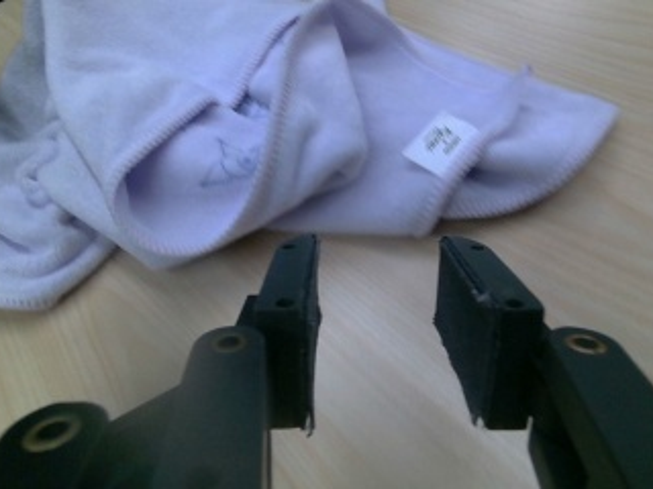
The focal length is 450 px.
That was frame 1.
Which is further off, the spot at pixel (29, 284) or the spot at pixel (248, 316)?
The spot at pixel (29, 284)
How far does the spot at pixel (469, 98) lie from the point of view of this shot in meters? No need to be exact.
0.23 meters
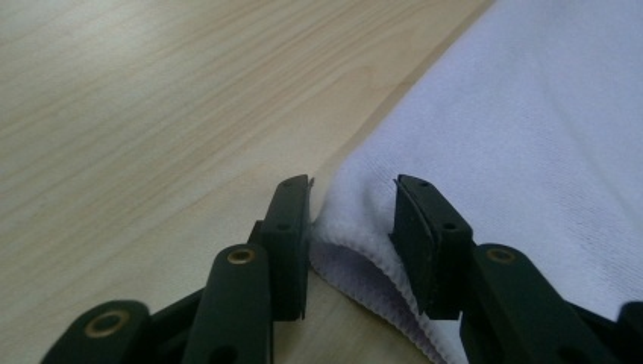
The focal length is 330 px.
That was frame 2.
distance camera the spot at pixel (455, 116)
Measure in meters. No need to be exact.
0.15 meters
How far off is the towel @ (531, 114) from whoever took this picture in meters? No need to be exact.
0.16 meters
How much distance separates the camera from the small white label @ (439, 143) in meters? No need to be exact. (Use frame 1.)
0.21 meters
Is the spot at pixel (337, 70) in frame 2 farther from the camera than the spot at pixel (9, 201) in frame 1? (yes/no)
No
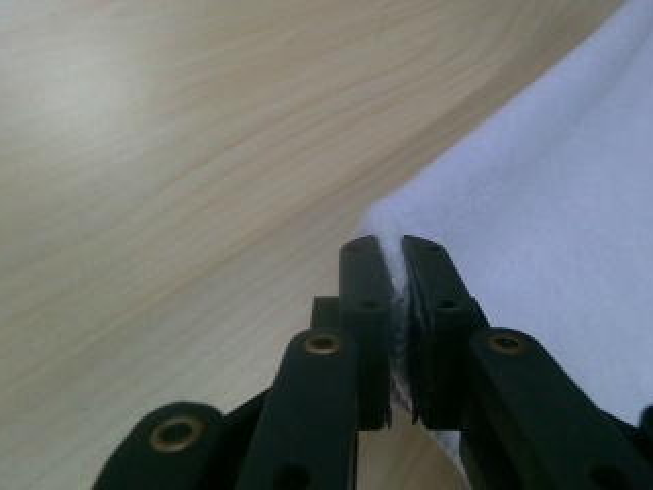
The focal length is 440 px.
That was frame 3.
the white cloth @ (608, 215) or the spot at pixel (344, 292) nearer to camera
The spot at pixel (344, 292)
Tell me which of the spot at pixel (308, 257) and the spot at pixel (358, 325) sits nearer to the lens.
The spot at pixel (358, 325)
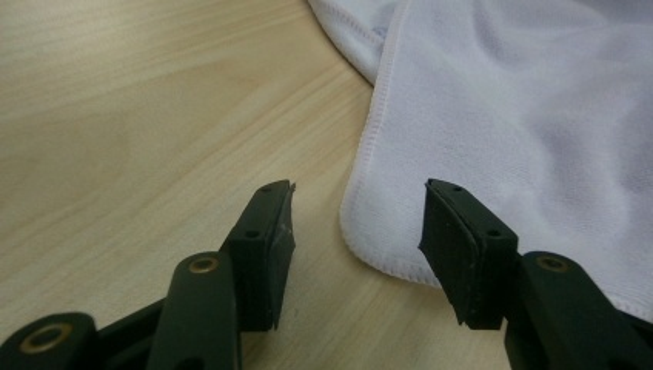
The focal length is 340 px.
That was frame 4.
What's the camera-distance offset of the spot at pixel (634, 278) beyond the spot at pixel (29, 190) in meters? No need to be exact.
0.05 meters
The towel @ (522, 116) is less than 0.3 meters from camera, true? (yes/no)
Yes
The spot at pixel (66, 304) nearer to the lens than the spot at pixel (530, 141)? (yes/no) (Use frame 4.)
Yes
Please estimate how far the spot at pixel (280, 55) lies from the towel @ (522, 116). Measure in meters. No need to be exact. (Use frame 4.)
0.15 meters
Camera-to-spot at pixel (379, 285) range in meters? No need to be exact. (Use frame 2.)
0.09 meters
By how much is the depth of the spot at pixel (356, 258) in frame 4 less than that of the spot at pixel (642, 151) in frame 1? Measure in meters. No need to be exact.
0.06 meters
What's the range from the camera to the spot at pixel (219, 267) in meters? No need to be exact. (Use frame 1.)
0.21 meters
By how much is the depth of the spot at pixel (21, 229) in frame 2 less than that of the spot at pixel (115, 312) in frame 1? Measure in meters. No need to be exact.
0.10 meters
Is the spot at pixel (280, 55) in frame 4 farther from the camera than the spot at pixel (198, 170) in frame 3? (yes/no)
No
